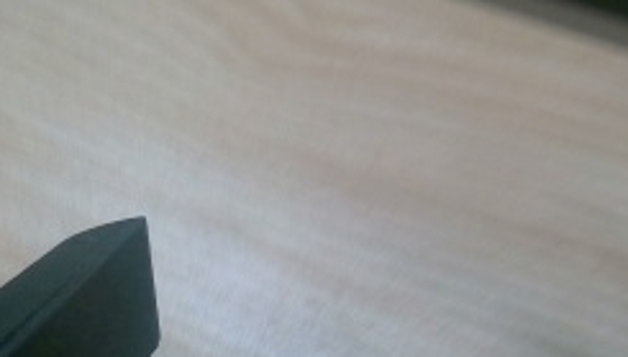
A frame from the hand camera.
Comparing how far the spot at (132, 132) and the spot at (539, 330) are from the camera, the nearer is the spot at (539, 330).
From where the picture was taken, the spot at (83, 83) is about 0.164 m away.
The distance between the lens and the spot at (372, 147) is 0.144 m.
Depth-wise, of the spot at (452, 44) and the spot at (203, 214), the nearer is the spot at (203, 214).
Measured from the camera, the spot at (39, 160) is 0.149 m away.
